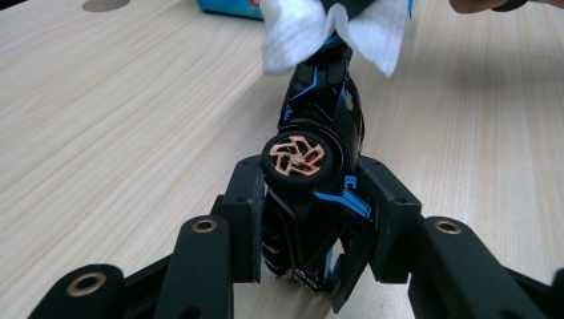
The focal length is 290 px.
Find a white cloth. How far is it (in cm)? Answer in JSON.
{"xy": [299, 25], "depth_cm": 12.1}
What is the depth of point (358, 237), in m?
0.082
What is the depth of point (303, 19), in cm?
12.1
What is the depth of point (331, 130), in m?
0.088
